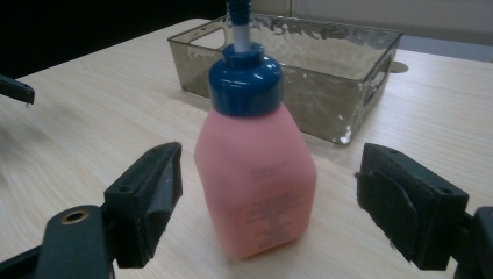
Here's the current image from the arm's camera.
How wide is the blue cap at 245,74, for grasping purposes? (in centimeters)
3.5 cm
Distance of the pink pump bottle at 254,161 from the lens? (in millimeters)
128 mm
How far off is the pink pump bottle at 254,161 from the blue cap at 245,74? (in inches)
1.7 in
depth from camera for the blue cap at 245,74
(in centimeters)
11.5 cm
